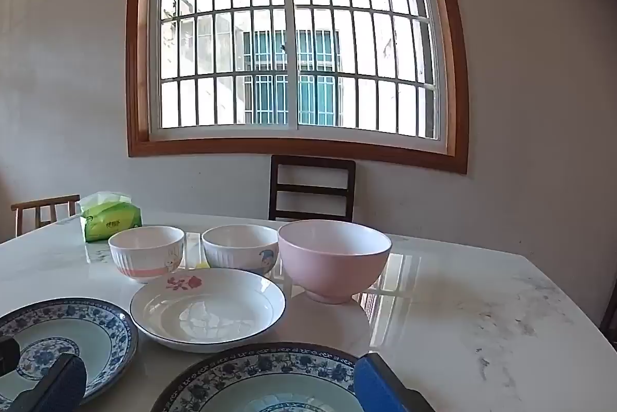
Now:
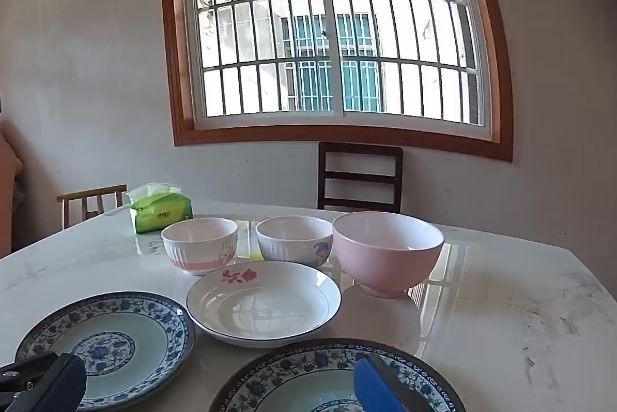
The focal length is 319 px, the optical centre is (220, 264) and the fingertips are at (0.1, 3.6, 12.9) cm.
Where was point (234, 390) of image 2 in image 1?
[176, 393]
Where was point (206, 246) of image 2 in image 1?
[152, 253]
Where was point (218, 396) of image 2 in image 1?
[160, 400]
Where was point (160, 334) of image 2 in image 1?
[104, 339]
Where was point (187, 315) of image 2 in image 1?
[131, 321]
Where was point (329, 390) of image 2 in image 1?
[274, 393]
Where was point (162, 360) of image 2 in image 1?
[105, 364]
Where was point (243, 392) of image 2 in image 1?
[185, 395]
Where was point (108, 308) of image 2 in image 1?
[54, 314]
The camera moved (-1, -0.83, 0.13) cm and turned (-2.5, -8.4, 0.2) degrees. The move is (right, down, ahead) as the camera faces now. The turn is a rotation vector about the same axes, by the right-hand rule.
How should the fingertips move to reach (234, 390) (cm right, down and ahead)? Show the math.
Match in image 1: (176, 393)
Lens distortion: too large to triangulate
Depth ≈ 21.5 cm
Right of the camera ≈ 1.1 cm
Down from the camera ≈ 8.9 cm
Offset = (right, down, depth) - fingertips = (1.1, 8.9, 21.5) - (0.1, 3.6, 12.9) = (1.0, 5.3, 8.6) cm
Between the fingers? no
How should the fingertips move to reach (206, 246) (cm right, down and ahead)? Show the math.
Match in image 1: (152, 253)
Lens distortion: small
With the camera's turn undone = (152, 253) rotated by (2.5, 8.4, -0.2) degrees = (200, 240)
Disparity in x = 200 - 206 = -6 px, too small to triangulate
Depth ≈ 38.5 cm
Right of the camera = (x - centre x) · depth / focal length = (206 - 220) · 38.5 / 319 = -1.7 cm
Down from the camera = (y - centre y) · depth / focal length = (246 - 264) · 38.5 / 319 = -2.2 cm
Offset = (right, down, depth) - fingertips = (-1.7, -2.2, 38.5) - (0.1, 3.6, 12.9) = (-1.8, -5.8, 25.6) cm
Between the fingers? no
